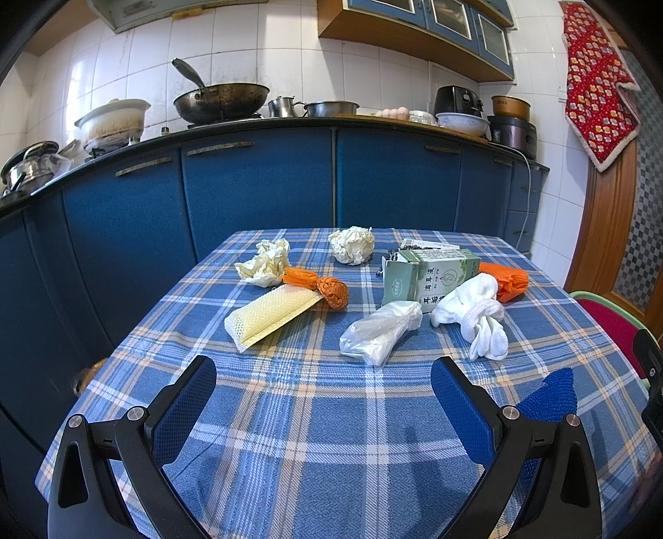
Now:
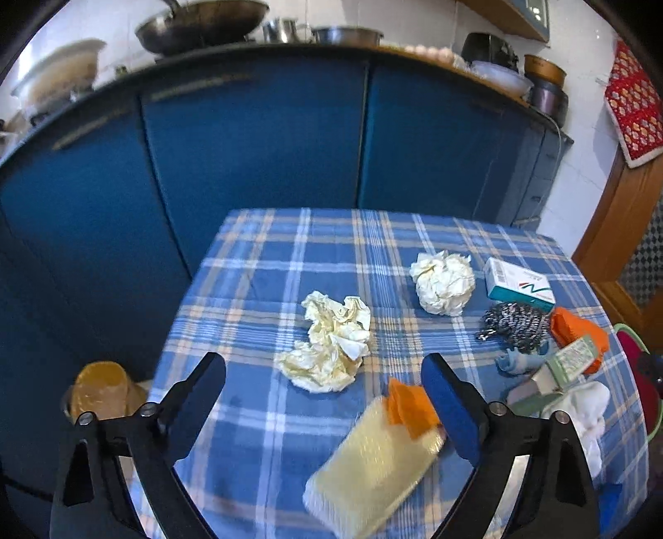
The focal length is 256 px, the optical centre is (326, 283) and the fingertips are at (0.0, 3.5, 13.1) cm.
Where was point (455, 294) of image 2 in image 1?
[350, 241]
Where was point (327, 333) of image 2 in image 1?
[264, 252]
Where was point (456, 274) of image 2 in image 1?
[352, 232]
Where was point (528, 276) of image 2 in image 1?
[438, 245]
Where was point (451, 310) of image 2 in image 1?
[353, 256]
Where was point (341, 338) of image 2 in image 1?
[270, 251]
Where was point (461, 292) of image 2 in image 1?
[354, 239]
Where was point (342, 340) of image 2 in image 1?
[270, 252]
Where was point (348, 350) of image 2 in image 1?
[272, 255]
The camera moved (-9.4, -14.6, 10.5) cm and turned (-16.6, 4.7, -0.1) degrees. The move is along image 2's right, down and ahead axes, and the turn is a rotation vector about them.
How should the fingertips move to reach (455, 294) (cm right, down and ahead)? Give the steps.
In image 1: (350, 241)
Lens distortion: small
With the camera's turn undone = (350, 241) rotated by (16.6, -4.7, 0.1) degrees = (330, 159)
Shift in y = 159 - 294 = -135 px
Pixels from centre = 159 - 283 = -124 px
Depth = (focal length * move down - pixels from centre * move ahead) / shift = (256 * (-14.6) - (-124) * 10.5) / (-135) = (-3737.6 - (-1302)) / (-135) = -2435.6 / (-135) = 18.0 cm
Right of the camera: about 10.0 cm
Down from the camera: about 0.8 cm
From the fingertips = (right, down, depth) - fingertips = (10.0, 0.8, 18.0) - (0.0, 3.5, 13.1) = (10.0, -2.7, 4.9) cm
If I closed now, would that point be between the fingertips? no
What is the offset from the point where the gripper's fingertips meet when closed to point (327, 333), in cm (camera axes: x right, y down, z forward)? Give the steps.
In image 1: (264, 252)
Lens distortion: small
With the camera's turn undone = (264, 252) rotated by (16.6, -4.7, 0.1) degrees = (235, 170)
Shift in y = 170 - 333 = -163 px
Pixels from centre = 170 - 283 = -113 px
Depth = (focal length * move down - pixels from centre * move ahead) / shift = (256 * (-14.6) - (-113) * 10.5) / (-163) = (-3737.6 - (-1186.5)) / (-163) = -2551.1 / (-163) = 15.7 cm
Right of the camera = (x - centre x) * depth / focal length = (327 - 326) * 15.7 / 256 = 0.1 cm
Down from the camera = (y - centre y) * depth / focal length = (333 - 283) * 15.7 / 256 = 3.1 cm
From the fingertips = (right, down, depth) - fingertips = (0.1, 3.1, 15.7) - (0.0, 3.5, 13.1) = (0.1, -0.4, 2.6) cm
If I closed now, would that point be between the fingertips? no
